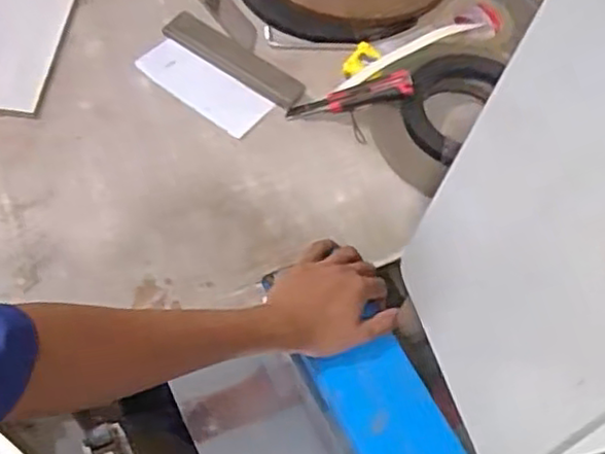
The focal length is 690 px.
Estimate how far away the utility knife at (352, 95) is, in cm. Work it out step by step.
Edge pixels: (287, 118), (411, 77)
True size across the line of sight ≈ 18.7 cm
Apparent size = sqrt((411 - 287)^2 + (118 - 77)^2) = 131 px
Depth = focal length * true size / apparent size = 690 * 18.7 / 131 = 98.5 cm
